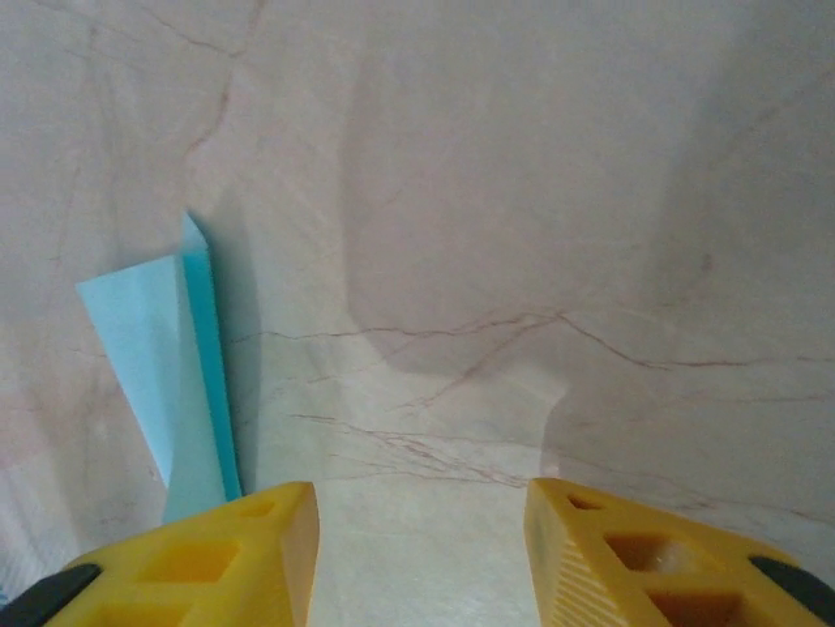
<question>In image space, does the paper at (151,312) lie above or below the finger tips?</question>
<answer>above</answer>
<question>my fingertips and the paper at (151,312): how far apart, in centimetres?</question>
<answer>about 12 centimetres</answer>
